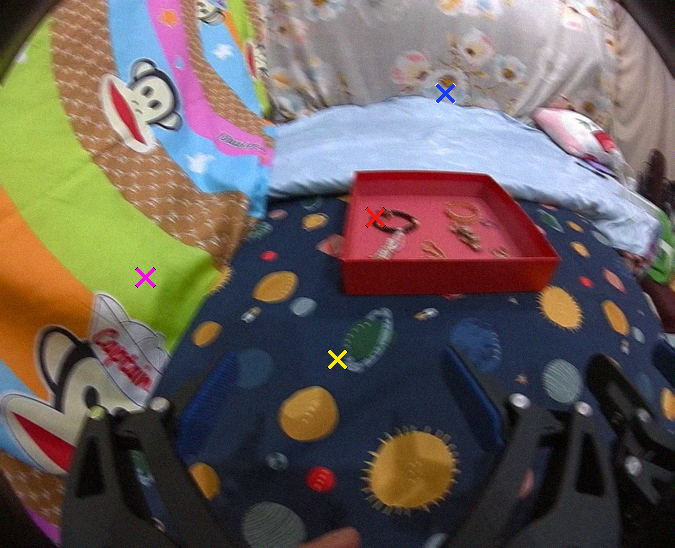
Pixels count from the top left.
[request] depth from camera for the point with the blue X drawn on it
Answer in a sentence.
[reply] Looking through the camera, the point with the blue X drawn on it is about 887 millimetres away.
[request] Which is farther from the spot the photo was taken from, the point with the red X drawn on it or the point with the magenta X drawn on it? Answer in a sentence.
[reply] Of the point with the red X drawn on it and the point with the magenta X drawn on it, the one farther from the camera is the point with the red X drawn on it.
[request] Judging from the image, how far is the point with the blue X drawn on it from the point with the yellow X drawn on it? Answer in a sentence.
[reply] The point with the blue X drawn on it and the point with the yellow X drawn on it sit about 1213 millimetres from each other.
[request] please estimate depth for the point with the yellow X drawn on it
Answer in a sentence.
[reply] From the viewpoint of this photo, the point with the yellow X drawn on it is 217 millimetres away.
